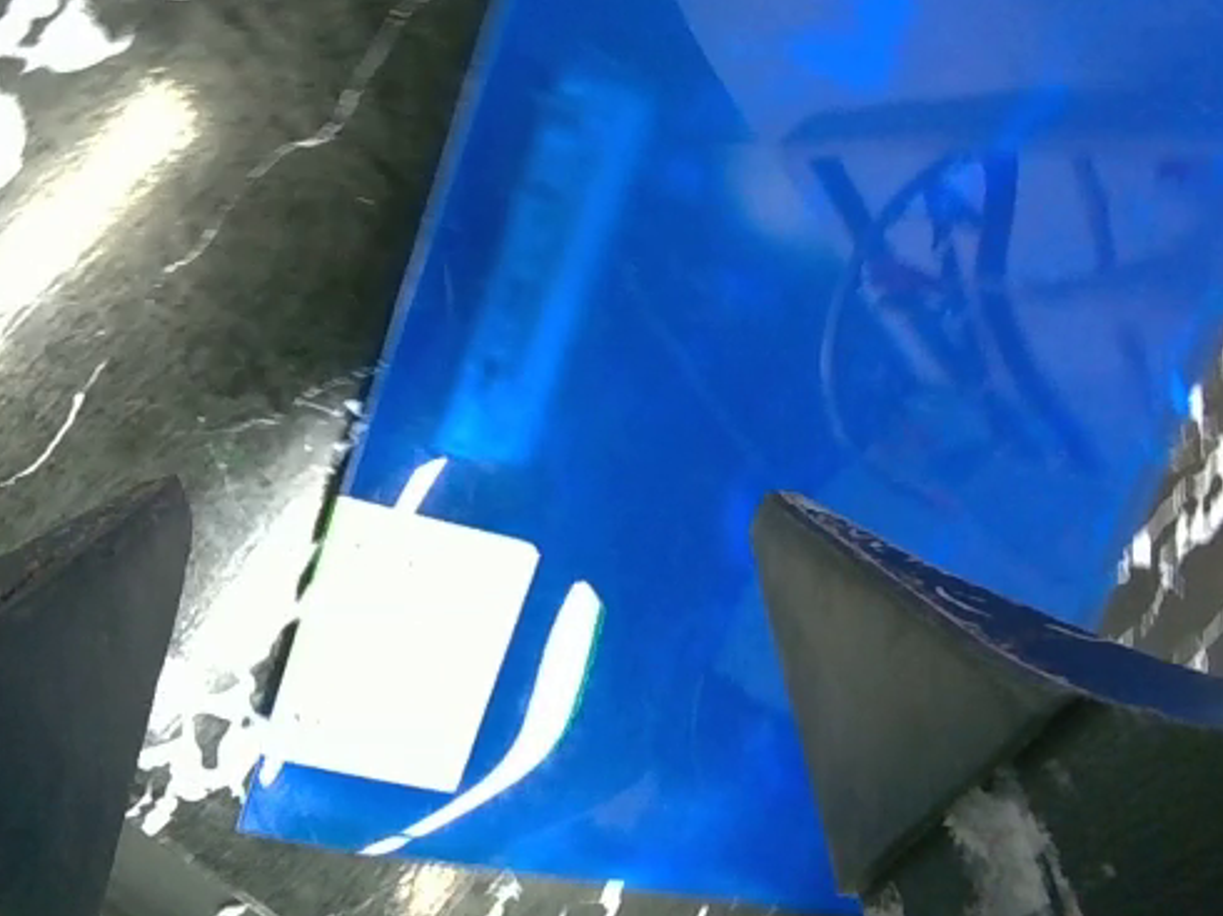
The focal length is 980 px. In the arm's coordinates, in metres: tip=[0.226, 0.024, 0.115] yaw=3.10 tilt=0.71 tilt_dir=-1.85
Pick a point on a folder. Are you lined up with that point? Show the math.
Folder: pixel (809, 283)
Spot straight below the gripper: (398, 398)
Offset right in the picture ≈ 0.114 m
Offset up in the picture ≈ 0.029 m
Picture right, in the arm's axes = (cos(yaw), sin(yaw)) = (cos(3.10), sin(3.10)) = (-0.999, 0.042)
Picture up, in the arm's axes = (-sin(yaw), cos(yaw)) = (-0.042, -0.999)
Move = offset right * picture right + offset up * picture up = 0.114 * (-0.999, 0.042) + 0.029 * (-0.042, -0.999) = (-0.115, -0.024) m
New position = tip + move = (0.226, 0.024) + (-0.115, -0.024) = (0.111, 0.000) m
Distance to move = sqrt((-0.115)^2 + (-0.024)^2) = 0.117 m
Lined up (within 0.02 m)? 0.117 >= 0.02, so no
